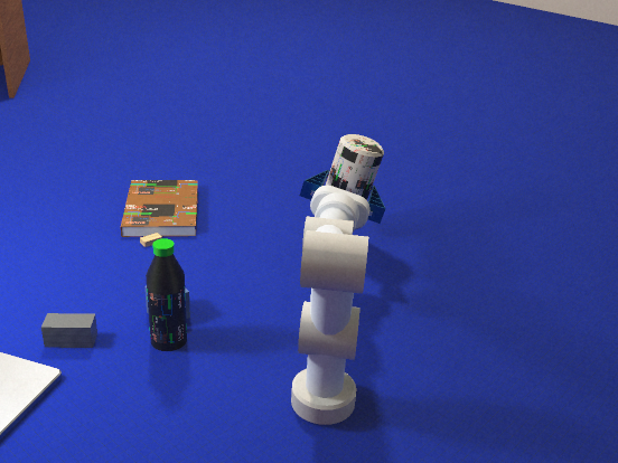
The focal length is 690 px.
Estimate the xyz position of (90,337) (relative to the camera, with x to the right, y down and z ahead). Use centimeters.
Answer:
(-33.3, 16.1, 105.2)

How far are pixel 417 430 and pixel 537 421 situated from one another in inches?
7.03

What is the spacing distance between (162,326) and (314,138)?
0.96 m

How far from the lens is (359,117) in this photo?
2040 millimetres

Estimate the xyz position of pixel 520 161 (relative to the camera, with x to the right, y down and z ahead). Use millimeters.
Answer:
(553, -184, 1817)

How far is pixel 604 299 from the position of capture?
1264 mm

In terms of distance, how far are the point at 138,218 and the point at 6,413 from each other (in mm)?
539

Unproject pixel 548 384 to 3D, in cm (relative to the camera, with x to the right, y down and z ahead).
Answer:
(36.4, 23.3, 104.8)

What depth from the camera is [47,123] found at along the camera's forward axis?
73.23 inches

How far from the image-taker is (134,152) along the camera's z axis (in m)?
1.72

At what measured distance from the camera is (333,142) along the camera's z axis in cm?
185.9

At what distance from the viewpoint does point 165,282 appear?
100.5cm

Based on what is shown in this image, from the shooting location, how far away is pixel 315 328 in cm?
88.8

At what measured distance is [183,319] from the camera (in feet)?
3.46

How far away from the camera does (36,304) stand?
3.776ft

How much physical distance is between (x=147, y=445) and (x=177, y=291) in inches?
8.99
